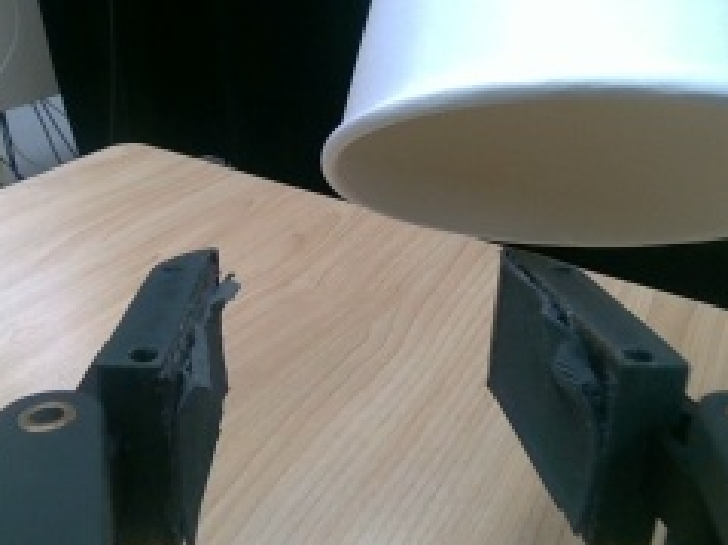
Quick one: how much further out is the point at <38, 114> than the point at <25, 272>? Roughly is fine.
Compared with the point at <25, 272>, the point at <38, 114> is farther from the lens by 126 centimetres.
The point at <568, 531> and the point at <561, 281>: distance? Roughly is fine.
Between the point at <568, 531> and the point at <561, 281>, the distance is 19 centimetres.
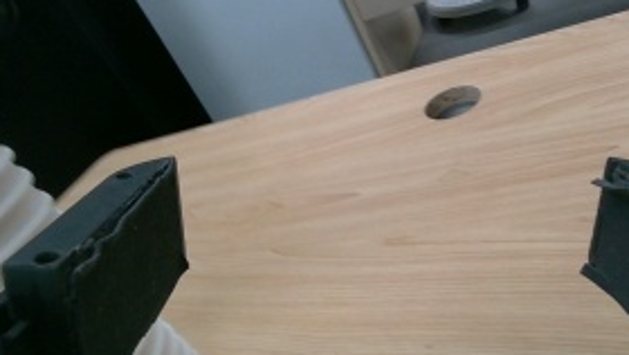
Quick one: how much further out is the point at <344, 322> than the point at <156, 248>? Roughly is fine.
Compared with the point at <156, 248>, the point at <344, 322> is farther from the lens by 19 centimetres.
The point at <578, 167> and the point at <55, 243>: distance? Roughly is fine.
Between the point at <578, 167> and the point at <55, 243>, the distance is 29 centimetres.
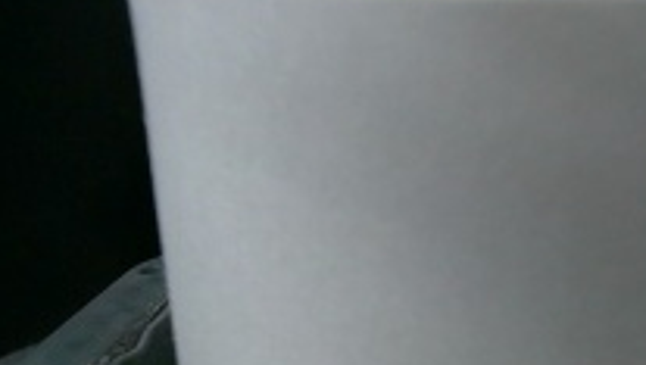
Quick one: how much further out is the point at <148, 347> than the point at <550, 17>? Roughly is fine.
Compared with the point at <550, 17>, the point at <148, 347> is farther from the lens by 4 centimetres.
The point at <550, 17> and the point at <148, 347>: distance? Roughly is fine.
Between the point at <550, 17> and the point at <148, 347>, the distance is 6 centimetres.
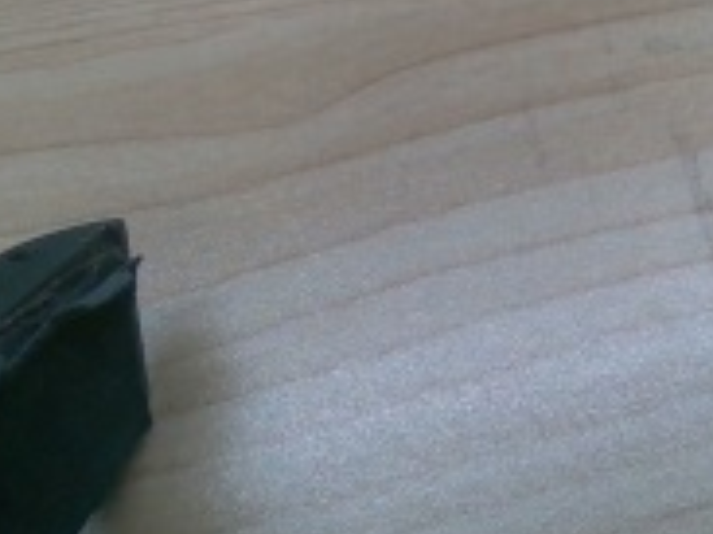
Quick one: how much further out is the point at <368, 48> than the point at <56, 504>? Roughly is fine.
Compared with the point at <56, 504>, the point at <368, 48> is farther from the lens by 4 centimetres.
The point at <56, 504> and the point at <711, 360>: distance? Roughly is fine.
Between the point at <56, 504> and the point at <711, 360>, the distance is 7 centimetres.
